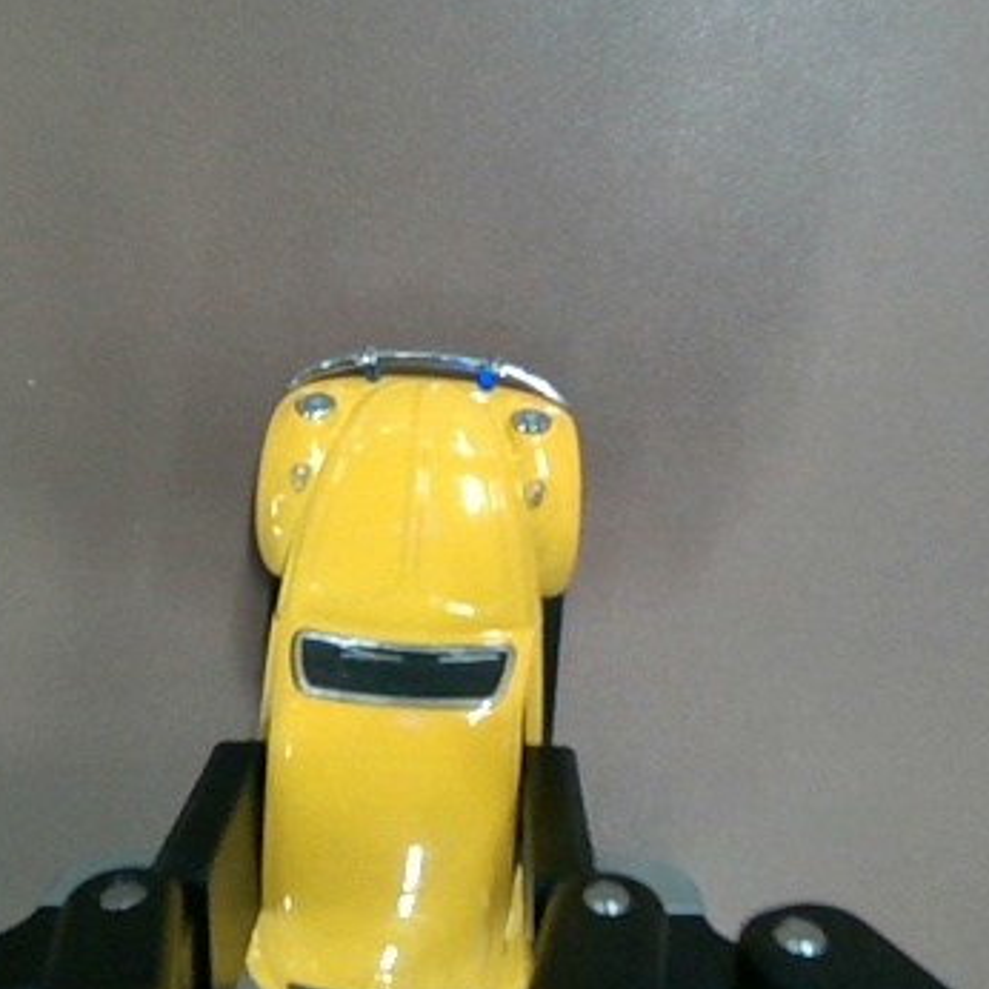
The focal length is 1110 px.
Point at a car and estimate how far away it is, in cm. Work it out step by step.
Position in the image: (418, 473)
Edges: (261, 709), (550, 713)
Size in the image = √((550 − 261)² + (713 − 709)²) = 289 px
Actual size ≈ 3.8 cm
Distance from the camera = focal length × actual size / size in the image = 1110 × 3.8 / 289 = 14.6 cm
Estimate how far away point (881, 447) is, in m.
0.174
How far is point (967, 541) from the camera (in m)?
0.176
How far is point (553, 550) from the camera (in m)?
0.155
